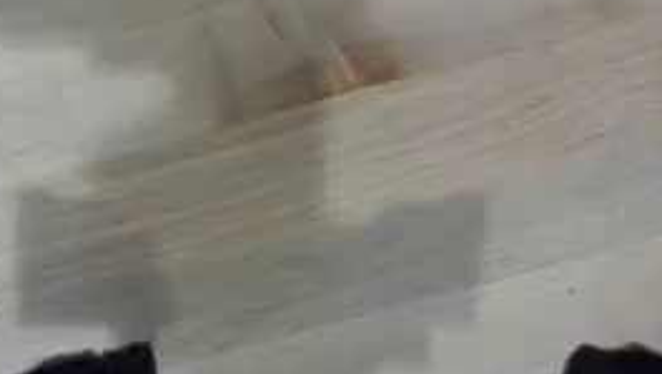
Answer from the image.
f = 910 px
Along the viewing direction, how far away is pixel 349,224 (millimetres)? From the lens, pixel 349,224 is about 388mm away.
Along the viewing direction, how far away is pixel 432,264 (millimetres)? From the lens, pixel 432,264 is about 397mm away.
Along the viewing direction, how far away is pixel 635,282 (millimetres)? From the lens, pixel 635,282 is about 418mm away.
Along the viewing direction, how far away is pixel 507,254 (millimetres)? From the lens, pixel 507,254 is about 404mm away.
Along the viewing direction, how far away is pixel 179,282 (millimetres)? From the lens, pixel 179,282 is about 375mm away.
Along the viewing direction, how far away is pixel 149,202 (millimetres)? From the lens, pixel 149,202 is about 369mm away.
